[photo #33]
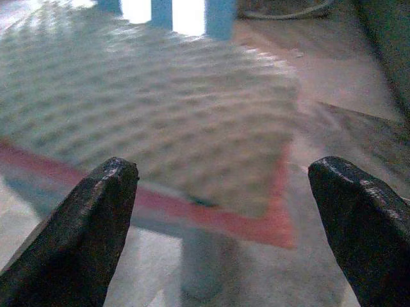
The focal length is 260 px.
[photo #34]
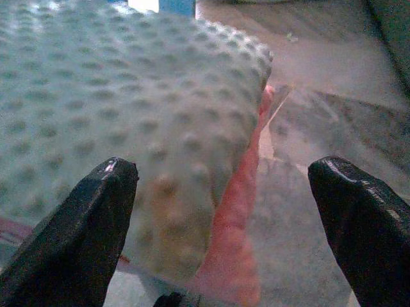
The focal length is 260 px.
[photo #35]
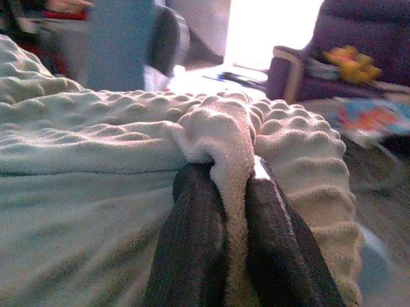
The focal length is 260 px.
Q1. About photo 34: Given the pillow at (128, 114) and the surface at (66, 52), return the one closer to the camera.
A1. The pillow at (128, 114) is closer.

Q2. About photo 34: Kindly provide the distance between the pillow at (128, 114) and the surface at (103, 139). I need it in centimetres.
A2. I get 1.8 centimetres.

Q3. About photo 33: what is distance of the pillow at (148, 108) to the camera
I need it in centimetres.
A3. 20.3 centimetres or so.

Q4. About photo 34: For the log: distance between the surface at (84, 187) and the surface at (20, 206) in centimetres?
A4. Roughly 6.5 centimetres.

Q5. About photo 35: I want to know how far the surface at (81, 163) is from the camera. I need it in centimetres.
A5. 10.3 centimetres or so.

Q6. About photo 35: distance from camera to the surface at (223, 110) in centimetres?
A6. The depth is 9.8 centimetres.

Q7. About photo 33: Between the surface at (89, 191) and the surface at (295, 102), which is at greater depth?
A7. The surface at (295, 102) is further.

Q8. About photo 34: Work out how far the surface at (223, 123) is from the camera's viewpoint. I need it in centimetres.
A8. Somewhere near 14.1 centimetres.

